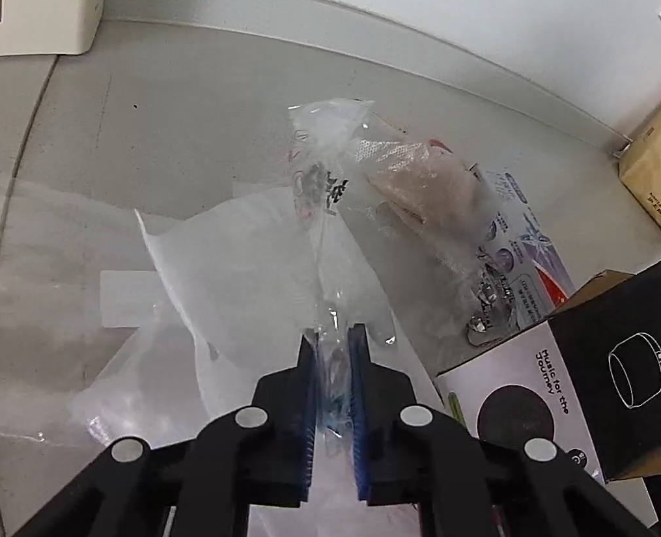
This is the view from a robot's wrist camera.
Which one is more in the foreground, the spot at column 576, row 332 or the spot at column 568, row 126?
the spot at column 576, row 332

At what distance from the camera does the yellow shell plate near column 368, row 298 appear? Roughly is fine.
no yellow shell plate visible

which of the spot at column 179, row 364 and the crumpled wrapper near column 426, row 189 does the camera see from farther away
the crumpled wrapper near column 426, row 189

